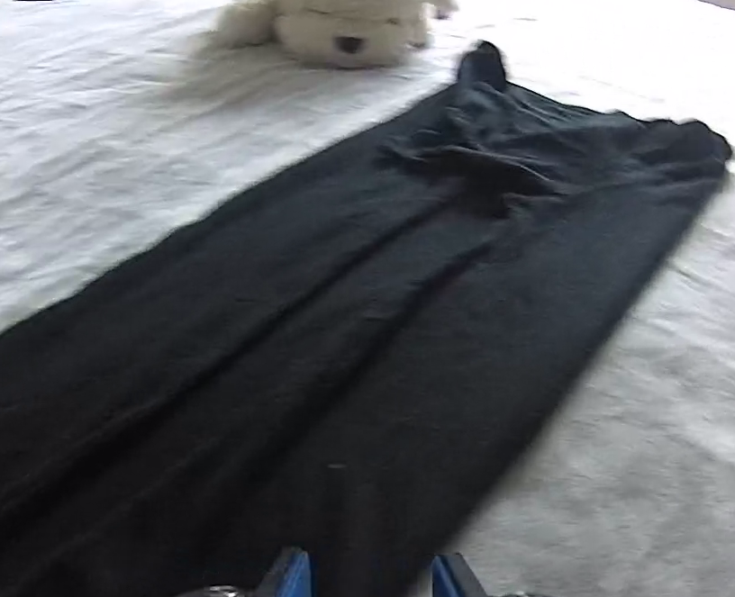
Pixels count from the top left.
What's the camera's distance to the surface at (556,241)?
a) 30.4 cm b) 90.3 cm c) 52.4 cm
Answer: a
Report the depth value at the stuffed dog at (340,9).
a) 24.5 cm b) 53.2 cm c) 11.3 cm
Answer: b
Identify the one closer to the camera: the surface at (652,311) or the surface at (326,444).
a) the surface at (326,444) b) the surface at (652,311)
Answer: a
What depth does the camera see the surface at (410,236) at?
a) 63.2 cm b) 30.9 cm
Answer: b
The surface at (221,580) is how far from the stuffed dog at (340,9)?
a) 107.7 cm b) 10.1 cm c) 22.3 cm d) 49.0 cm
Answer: d
